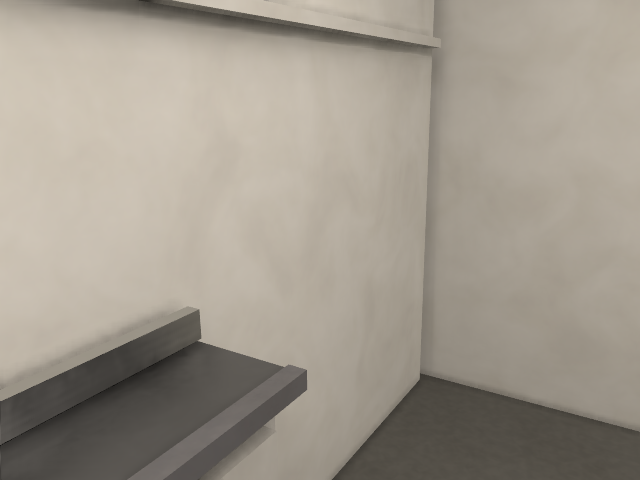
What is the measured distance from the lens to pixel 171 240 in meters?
1.374

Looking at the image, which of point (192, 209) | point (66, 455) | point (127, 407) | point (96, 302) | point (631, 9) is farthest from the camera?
point (631, 9)

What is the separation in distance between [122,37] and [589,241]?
221.0 cm

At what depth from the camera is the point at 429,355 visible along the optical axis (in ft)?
10.283

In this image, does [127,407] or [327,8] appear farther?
[327,8]

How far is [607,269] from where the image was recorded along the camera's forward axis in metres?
2.537

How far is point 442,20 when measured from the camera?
2.677 metres

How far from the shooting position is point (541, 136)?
100.73 inches

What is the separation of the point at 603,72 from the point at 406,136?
34.45 inches

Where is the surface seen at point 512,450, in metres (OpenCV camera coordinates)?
(0.875, 0.957, 2.497)

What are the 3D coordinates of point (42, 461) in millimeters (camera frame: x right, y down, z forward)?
(-479, 383, 949)

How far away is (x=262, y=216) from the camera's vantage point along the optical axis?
168.0 cm

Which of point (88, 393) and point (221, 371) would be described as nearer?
point (88, 393)

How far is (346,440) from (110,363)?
4.880 ft

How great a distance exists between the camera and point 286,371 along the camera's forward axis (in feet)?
4.022

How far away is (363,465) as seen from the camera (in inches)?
94.83

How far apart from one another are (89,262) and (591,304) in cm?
230.1

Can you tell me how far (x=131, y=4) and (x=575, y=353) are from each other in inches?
97.97

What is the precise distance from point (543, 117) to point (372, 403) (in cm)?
155.1

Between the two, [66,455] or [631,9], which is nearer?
[66,455]

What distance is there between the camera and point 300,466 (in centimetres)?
207.9

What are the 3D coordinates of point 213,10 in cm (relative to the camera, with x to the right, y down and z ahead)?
(-26.4, -56.8, 135.9)

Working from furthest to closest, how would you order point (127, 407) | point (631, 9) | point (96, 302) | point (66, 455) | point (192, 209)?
point (631, 9), point (192, 209), point (96, 302), point (127, 407), point (66, 455)
